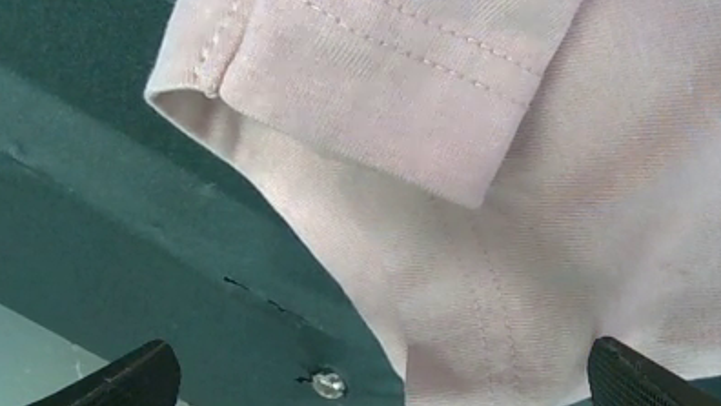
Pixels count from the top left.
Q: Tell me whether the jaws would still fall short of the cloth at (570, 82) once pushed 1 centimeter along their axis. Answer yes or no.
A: yes
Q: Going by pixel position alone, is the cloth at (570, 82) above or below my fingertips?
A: Above.
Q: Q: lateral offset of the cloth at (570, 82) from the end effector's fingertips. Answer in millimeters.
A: 35 millimeters right.
